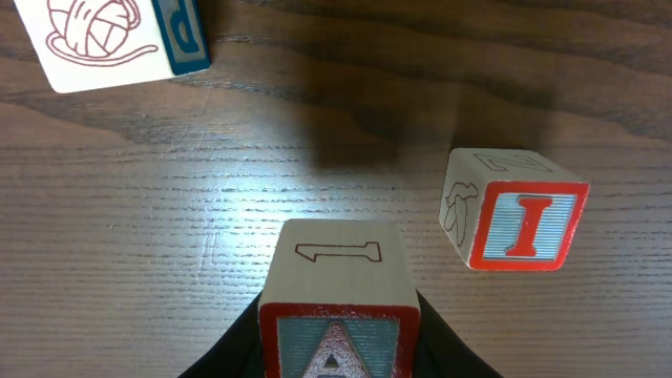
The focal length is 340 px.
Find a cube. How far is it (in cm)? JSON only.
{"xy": [515, 197], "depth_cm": 9.4}
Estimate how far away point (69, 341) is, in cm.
15.2
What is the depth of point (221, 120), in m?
0.115
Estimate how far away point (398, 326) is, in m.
0.070
